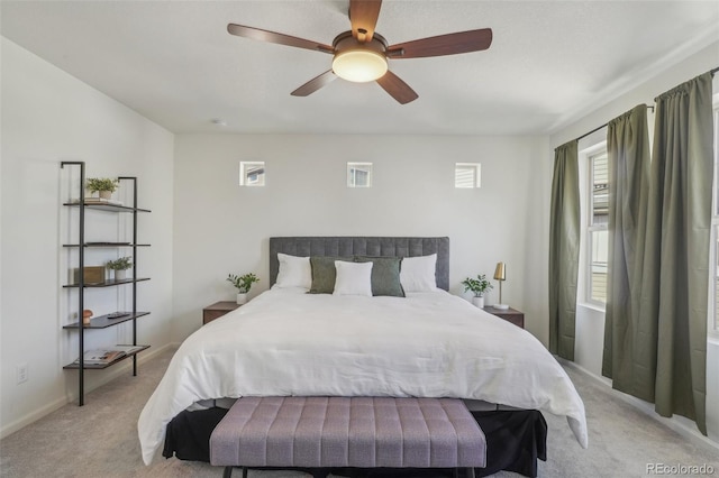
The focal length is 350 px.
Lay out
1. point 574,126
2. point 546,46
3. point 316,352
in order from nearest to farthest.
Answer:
point 316,352 < point 546,46 < point 574,126

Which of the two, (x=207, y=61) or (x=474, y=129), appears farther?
(x=474, y=129)

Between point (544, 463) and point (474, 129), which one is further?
point (474, 129)

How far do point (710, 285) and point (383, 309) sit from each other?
2202 mm

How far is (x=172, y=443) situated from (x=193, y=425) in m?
0.16

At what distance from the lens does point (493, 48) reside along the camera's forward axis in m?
2.34

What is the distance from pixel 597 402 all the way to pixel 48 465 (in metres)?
3.81

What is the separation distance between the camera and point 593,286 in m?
3.54

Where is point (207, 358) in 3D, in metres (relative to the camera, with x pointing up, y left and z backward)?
(-0.66, 0.84, -1.93)

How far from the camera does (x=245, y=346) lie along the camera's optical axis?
196cm

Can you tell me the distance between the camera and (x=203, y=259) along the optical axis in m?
4.29

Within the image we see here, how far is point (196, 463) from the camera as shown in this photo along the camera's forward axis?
1997 mm

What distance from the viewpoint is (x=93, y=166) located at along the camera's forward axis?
9.93 ft

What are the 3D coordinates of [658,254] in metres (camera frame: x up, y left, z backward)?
(-0.11, -2.11, -2.47)

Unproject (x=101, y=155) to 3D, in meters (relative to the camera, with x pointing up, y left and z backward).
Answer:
(0.74, 2.29, -3.12)

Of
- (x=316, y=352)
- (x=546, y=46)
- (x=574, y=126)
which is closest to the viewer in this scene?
(x=316, y=352)

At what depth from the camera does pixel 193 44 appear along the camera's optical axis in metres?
2.30

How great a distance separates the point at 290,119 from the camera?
3.75 m

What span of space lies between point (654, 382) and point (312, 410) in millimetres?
2459

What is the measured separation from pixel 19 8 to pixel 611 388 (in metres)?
4.97

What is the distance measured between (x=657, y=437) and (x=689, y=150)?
188 cm

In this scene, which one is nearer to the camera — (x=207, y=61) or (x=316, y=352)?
(x=316, y=352)

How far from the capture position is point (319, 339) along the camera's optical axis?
200 centimetres
